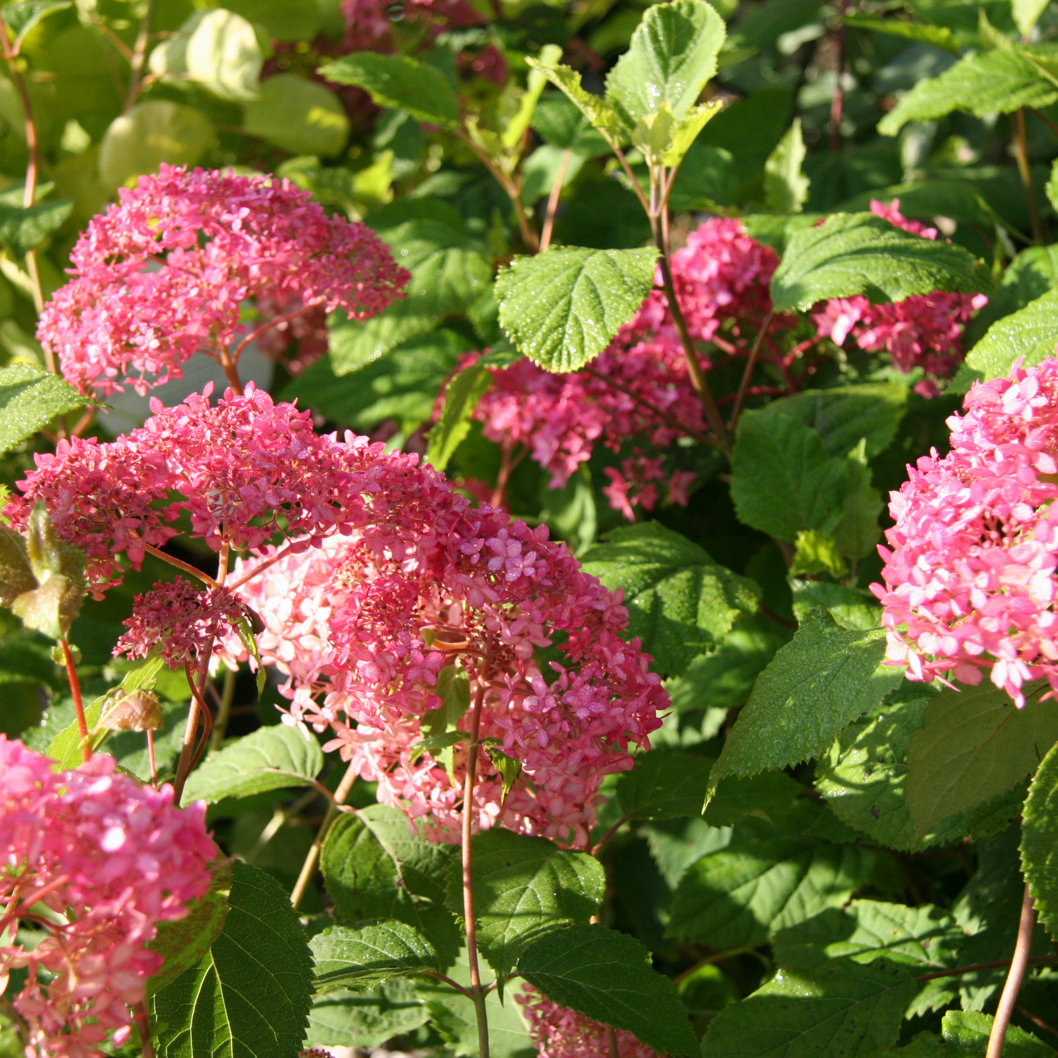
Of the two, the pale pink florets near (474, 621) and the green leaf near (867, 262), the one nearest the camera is the pale pink florets.
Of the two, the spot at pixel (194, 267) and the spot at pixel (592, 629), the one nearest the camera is the spot at pixel (592, 629).
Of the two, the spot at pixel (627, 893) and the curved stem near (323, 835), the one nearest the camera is the curved stem near (323, 835).
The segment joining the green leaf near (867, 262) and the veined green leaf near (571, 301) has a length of 12 centimetres.
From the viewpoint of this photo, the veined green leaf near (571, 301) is 59 centimetres away.
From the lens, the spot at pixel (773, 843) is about 65 centimetres away.
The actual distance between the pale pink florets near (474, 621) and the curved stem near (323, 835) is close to 16 centimetres.
